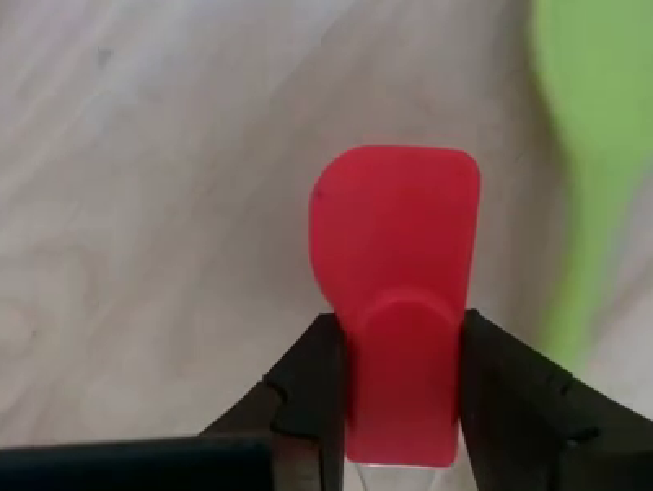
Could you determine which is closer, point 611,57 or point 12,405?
point 611,57

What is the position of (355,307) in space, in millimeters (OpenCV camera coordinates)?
(5, 11, 93)

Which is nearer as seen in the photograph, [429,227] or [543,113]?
[429,227]

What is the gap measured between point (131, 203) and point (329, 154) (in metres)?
0.043

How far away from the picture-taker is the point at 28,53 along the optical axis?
0.102 m

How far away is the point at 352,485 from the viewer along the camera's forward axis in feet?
0.459

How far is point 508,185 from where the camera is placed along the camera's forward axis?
11.6 cm

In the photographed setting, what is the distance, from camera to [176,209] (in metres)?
0.114

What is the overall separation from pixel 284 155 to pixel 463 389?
0.059 m

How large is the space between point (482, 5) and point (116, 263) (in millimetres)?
94

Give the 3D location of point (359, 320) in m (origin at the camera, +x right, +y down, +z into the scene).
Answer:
(0.006, 0.013, 0.092)

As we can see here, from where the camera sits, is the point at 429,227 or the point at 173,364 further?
the point at 173,364

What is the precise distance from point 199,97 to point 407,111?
4.3cm

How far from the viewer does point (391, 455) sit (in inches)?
3.78

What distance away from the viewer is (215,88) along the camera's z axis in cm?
10.6

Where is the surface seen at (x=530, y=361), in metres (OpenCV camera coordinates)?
(0.031, 0.018, 0.080)

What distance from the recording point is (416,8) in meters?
0.104

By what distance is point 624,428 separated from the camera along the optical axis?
60mm

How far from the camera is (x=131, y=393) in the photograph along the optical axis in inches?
5.01

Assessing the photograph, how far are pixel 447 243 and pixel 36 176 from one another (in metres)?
0.084

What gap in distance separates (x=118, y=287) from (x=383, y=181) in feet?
0.218
